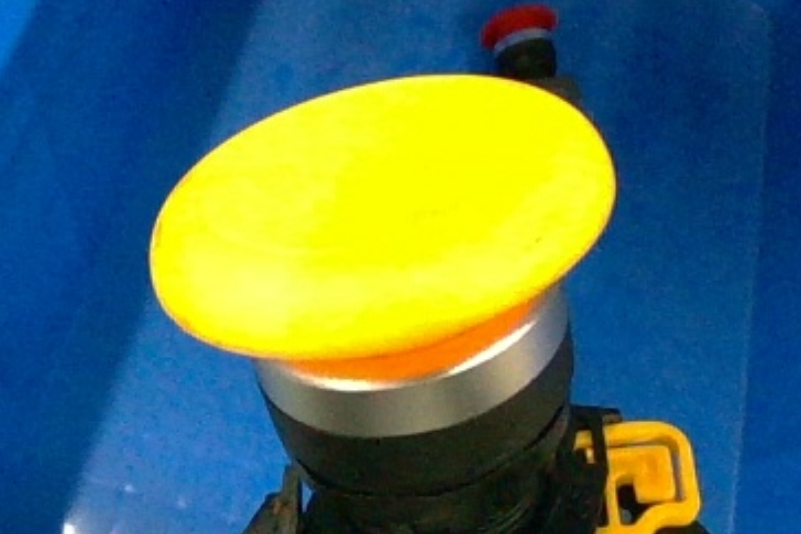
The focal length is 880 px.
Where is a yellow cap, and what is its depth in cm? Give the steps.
Pixel: (385, 217)
Edge pixels: (154, 276), (610, 162)
Size in pixels = √((610 − 154)² + (276 − 162)²) = 470 px
Actual size ≈ 3.9 cm
Distance from the camera = focal length × actual size / size in pixels = 880 × 3.9 / 470 = 7.3 cm
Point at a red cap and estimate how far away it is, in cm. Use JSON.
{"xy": [517, 18], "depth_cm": 44.0}
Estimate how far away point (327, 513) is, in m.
0.085
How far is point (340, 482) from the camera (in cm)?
7.7
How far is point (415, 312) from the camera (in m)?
0.063
